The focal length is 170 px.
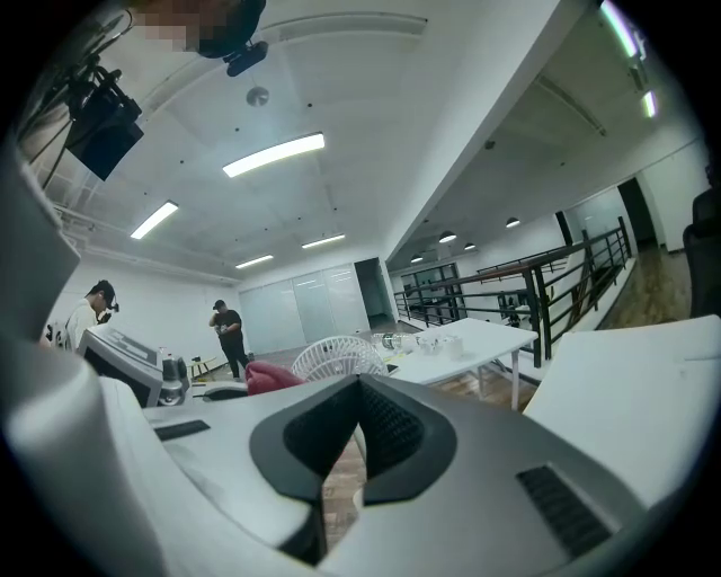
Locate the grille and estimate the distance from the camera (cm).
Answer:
(335, 360), 20.2 cm

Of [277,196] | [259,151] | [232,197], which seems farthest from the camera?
[277,196]

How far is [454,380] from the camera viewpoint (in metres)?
1.45

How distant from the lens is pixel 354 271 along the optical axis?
210.54 inches

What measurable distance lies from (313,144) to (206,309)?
5.01 m

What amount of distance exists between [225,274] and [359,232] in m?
4.44

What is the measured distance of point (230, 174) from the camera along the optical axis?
1.41 m

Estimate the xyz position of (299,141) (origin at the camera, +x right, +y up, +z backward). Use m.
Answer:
(-0.609, 1.457, -1.355)

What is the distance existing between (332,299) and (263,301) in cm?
228.8

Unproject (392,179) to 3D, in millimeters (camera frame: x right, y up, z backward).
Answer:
(638, 2036, -2926)

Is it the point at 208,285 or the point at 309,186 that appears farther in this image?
the point at 208,285

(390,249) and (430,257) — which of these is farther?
(430,257)

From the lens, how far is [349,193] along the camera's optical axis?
3.74 meters

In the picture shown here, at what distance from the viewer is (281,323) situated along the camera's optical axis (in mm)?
4996

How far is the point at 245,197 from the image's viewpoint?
9.203 ft

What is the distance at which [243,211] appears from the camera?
10.448 feet

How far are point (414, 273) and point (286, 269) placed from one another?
13.674ft

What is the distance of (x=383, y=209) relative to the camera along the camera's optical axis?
4088 millimetres
